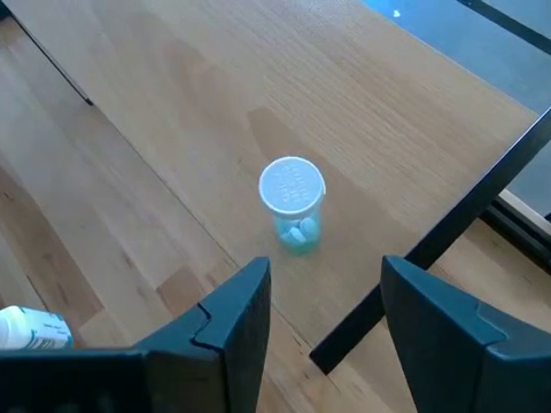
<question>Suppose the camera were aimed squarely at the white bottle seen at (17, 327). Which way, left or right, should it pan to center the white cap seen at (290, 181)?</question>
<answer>right</answer>
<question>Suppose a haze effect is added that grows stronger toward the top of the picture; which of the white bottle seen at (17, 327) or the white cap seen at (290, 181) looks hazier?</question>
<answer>the white cap</answer>
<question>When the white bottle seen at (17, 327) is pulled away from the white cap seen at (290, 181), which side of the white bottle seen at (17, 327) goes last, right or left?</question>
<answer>right</answer>
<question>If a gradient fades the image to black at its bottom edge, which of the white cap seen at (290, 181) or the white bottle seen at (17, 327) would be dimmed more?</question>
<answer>the white bottle</answer>
